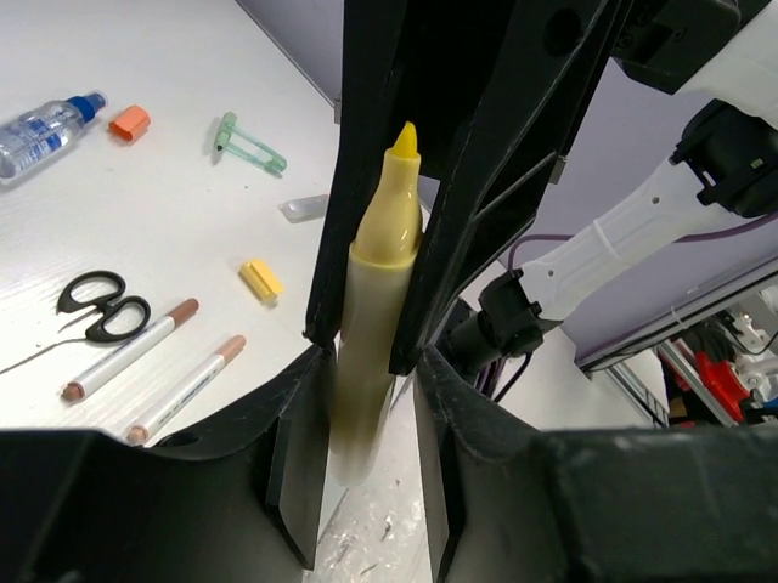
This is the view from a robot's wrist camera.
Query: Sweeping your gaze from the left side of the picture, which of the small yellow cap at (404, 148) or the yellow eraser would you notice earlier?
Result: the yellow eraser
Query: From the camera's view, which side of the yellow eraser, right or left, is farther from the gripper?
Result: left
